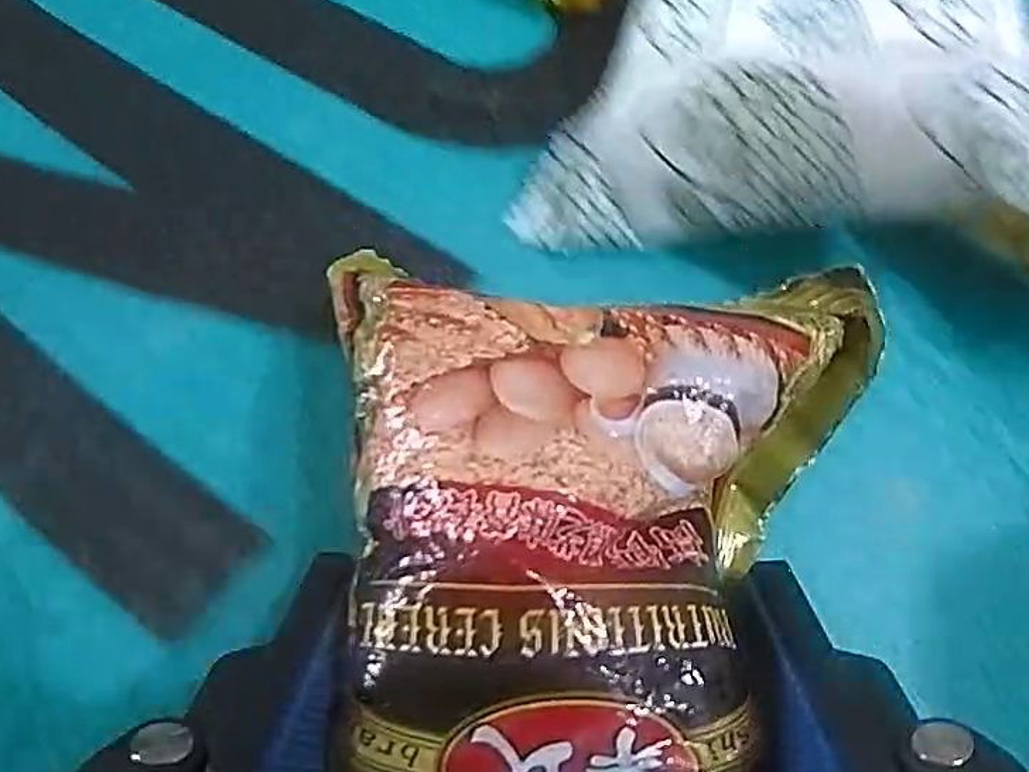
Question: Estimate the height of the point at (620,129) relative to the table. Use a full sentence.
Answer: The point at (620,129) is 0.022 metres above the table.

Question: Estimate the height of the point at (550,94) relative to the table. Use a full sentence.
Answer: The point at (550,94) is 0.000 metres above the table.

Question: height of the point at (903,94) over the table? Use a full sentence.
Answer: Measured up from the table, the point at (903,94) is at 0.048 metres.

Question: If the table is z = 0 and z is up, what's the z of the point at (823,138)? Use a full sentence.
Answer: Measured up from the table, the point at (823,138) is at 0.037 metres.

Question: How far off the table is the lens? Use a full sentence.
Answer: The camera is 0.131 metres above the table.

